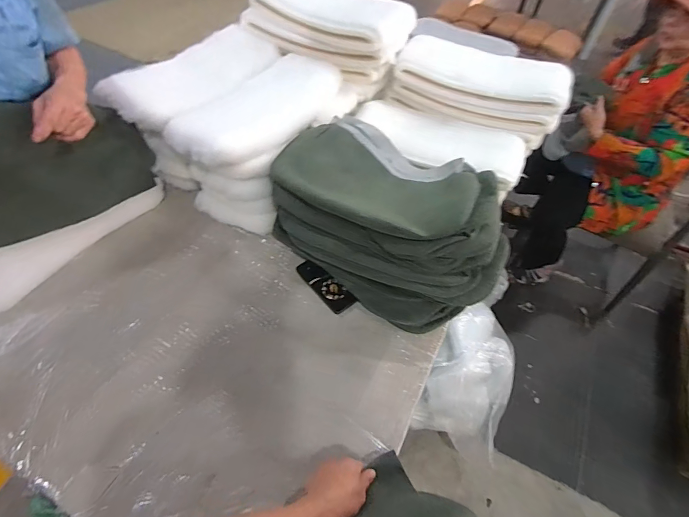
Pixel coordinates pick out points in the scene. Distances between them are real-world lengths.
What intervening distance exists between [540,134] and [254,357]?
0.936 metres

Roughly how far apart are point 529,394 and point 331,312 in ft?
3.548

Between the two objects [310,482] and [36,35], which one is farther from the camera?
[36,35]

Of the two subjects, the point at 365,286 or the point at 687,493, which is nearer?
the point at 365,286

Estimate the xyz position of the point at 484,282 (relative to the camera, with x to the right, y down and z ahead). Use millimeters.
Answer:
(279, 48, 729)

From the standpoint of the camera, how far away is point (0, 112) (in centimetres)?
68.8

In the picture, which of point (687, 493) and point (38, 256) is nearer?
point (38, 256)

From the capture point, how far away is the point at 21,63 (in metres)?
0.696

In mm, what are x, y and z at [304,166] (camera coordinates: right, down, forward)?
(-85, -194, 774)

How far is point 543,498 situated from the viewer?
4.192 feet

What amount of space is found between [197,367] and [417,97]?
91.3 cm

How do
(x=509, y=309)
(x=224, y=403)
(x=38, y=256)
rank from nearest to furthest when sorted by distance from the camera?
(x=224, y=403)
(x=38, y=256)
(x=509, y=309)

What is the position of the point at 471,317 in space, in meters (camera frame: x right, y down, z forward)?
(0.443, 0.205, 1.273)

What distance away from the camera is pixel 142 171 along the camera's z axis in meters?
0.922

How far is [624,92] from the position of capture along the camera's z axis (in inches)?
50.93

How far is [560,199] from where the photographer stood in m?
1.530

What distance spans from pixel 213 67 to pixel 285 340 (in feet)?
2.521

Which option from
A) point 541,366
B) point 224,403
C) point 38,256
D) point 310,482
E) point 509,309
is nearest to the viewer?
point 310,482

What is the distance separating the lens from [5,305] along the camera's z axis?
0.798 metres

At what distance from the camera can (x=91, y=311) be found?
2.617 ft

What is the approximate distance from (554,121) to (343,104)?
0.564 meters

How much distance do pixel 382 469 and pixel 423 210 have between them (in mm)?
480

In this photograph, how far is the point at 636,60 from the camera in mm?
1268
